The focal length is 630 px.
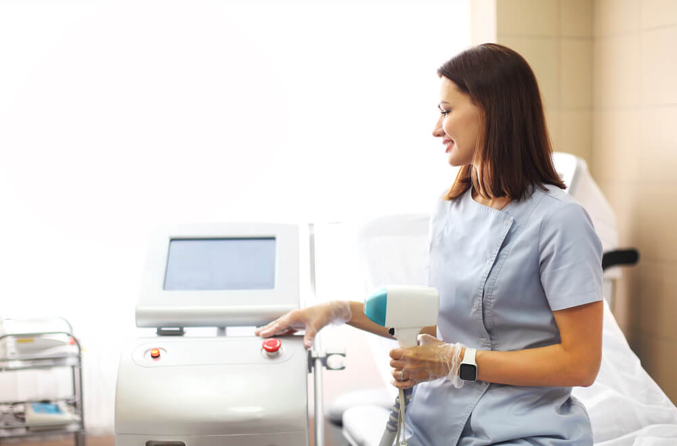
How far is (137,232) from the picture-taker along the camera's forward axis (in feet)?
7.84

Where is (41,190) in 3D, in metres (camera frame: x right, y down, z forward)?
(-1.09, -0.12, 2.34)

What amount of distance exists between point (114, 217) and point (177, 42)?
0.70m

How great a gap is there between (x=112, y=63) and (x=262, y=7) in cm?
59

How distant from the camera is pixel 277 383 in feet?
3.93

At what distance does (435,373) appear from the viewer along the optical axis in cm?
114

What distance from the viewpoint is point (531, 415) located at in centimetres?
114

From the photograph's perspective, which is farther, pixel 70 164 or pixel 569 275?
pixel 70 164

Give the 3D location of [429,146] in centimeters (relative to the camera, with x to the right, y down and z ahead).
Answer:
(36, -30, 251)

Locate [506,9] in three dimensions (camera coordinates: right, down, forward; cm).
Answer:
(66, -84, 249)

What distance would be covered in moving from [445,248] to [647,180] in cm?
149

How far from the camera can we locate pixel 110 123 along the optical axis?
7.72ft

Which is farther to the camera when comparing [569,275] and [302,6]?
[302,6]

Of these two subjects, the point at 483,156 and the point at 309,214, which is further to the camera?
the point at 309,214

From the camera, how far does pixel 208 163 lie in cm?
242

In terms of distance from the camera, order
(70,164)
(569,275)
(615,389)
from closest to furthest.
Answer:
1. (569,275)
2. (615,389)
3. (70,164)

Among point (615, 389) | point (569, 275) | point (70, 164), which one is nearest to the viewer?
point (569, 275)

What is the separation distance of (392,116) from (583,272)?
1510 millimetres

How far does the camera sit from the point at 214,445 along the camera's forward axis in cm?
117

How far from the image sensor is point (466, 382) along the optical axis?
3.99 ft

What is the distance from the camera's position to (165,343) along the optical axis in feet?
4.21

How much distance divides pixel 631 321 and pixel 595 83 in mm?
989

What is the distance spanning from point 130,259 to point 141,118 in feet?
1.74
